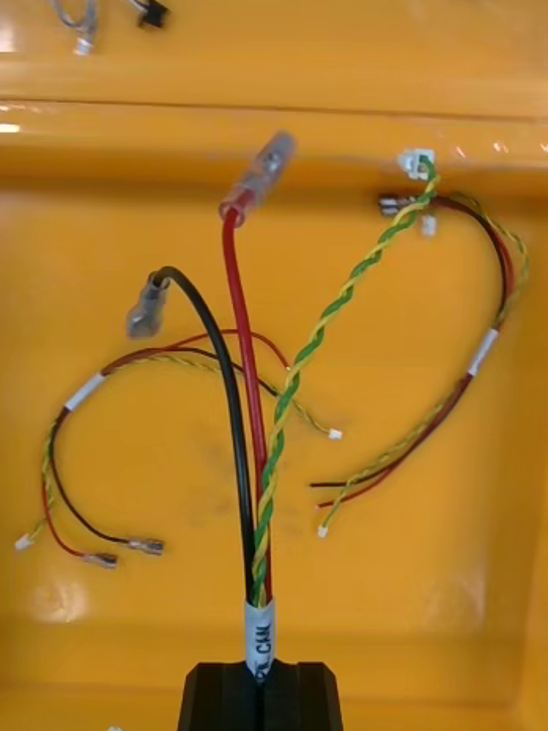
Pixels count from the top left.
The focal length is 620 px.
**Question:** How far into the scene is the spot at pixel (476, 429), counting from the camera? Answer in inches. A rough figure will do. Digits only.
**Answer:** 12

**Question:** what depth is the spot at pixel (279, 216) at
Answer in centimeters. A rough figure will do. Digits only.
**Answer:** 29

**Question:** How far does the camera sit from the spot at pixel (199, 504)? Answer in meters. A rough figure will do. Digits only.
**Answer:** 0.31

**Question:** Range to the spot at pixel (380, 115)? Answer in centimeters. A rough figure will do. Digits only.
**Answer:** 22

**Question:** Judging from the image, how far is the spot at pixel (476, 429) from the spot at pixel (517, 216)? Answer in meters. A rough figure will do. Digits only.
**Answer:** 0.10

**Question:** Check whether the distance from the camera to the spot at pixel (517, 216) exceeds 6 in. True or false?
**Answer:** true

